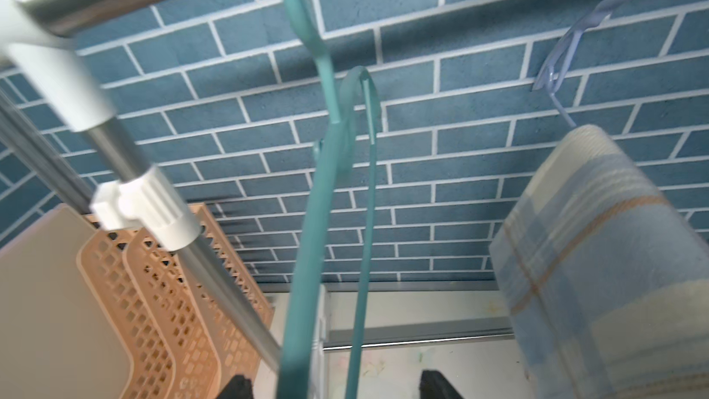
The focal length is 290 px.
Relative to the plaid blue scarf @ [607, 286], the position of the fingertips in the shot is lower.
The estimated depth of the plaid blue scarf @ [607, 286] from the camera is 20.7cm.
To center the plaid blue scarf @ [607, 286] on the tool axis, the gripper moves 19.8cm to the right and 4.4cm down.
